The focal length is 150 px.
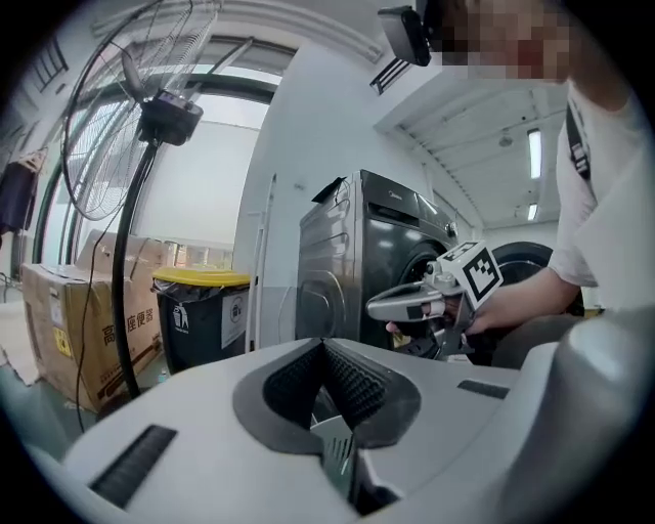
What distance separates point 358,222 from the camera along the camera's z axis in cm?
32.9

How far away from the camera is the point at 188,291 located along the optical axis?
0.401m

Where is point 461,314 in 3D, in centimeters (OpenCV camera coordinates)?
(18.8, 7.0, 16.8)

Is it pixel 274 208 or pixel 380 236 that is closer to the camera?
pixel 380 236

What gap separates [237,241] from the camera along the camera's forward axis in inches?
31.83

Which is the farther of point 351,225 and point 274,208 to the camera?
point 274,208

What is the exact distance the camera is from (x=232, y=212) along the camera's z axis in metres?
1.009

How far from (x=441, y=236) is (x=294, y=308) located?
0.677 meters

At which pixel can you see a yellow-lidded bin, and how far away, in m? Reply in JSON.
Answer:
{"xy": [203, 312], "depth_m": 0.446}

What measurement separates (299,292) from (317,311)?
20.9 centimetres

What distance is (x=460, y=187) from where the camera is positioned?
7.909 feet

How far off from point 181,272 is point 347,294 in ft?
1.816

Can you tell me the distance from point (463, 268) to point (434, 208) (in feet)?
1.288

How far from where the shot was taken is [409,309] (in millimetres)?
192

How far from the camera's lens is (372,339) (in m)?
0.312

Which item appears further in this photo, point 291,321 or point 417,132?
point 417,132

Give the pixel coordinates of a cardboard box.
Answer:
(61, 329)

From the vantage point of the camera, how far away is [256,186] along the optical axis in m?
0.862

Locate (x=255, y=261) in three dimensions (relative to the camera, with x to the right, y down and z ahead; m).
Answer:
(-0.256, -0.010, 0.544)

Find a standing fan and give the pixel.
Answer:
[138,124]
